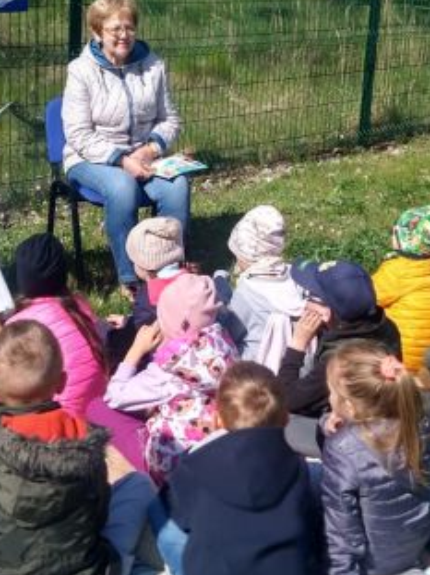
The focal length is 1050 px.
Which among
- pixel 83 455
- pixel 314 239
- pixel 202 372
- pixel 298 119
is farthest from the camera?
pixel 298 119

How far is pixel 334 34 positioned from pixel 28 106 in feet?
10.4

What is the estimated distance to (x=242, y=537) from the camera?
305 centimetres

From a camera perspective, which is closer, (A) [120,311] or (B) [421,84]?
(A) [120,311]

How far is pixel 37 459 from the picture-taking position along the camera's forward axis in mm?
2926

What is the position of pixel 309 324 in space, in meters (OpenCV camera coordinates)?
(0.38, 0.15, 4.32)

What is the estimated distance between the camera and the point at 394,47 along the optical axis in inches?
366

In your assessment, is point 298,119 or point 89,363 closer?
point 89,363

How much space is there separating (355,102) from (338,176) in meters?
1.27

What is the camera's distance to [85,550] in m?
3.09

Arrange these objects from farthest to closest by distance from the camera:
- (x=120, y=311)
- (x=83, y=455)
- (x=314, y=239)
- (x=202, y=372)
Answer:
(x=314, y=239) → (x=120, y=311) → (x=202, y=372) → (x=83, y=455)

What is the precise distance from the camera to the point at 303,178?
321 inches

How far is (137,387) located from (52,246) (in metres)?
0.65

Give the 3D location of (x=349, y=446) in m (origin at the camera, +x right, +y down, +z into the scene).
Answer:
(0.41, 0.47, 3.24)

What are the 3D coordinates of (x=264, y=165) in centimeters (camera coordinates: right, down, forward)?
(41, -100, 848)

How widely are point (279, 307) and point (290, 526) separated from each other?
1563 mm

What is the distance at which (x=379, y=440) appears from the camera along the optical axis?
10.6 feet

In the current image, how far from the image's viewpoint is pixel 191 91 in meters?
7.70

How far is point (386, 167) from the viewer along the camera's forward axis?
8.67 m

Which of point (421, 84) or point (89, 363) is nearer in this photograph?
point (89, 363)

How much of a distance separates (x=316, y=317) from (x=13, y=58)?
10.1ft

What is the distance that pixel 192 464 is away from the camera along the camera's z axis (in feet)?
10.4

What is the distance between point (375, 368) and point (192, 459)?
61cm
